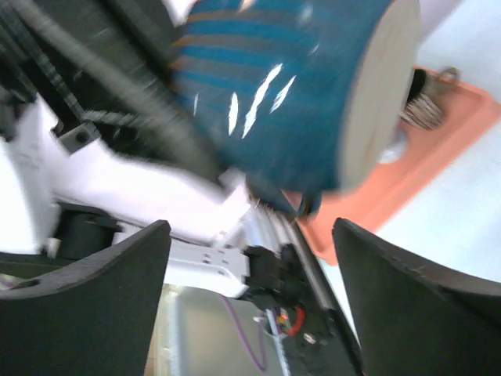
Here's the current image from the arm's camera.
Operator: Using clock directions with 12 straight ahead, is the orange tray at <394, 183> nearer 3 o'clock or 9 o'clock for someone in front of the camera facing it?
[1] 3 o'clock
[2] 9 o'clock
Robot: [2]
Operator: Which of the image's two halves, right or left, should you print if you want the orange tray at <394, 183> out of the print?
[1] right
[2] left
Robot: [2]
